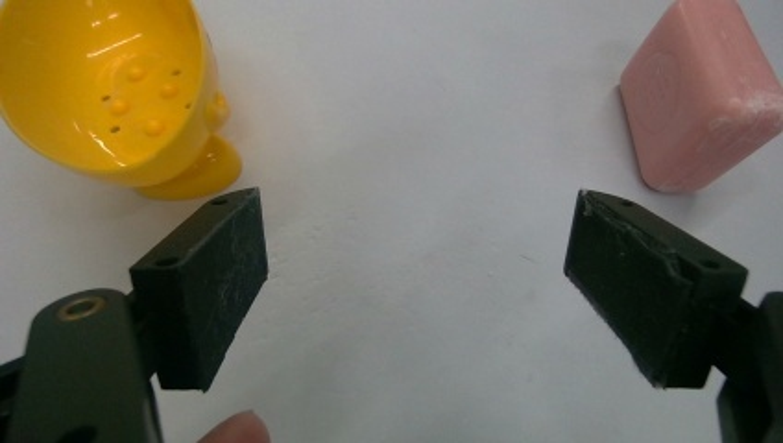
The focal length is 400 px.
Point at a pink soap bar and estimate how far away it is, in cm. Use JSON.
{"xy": [700, 85], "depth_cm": 15.6}
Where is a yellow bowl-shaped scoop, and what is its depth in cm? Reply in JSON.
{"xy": [113, 100], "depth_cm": 17.5}
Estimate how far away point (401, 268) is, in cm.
16.5
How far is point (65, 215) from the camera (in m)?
0.17
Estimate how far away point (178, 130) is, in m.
0.14
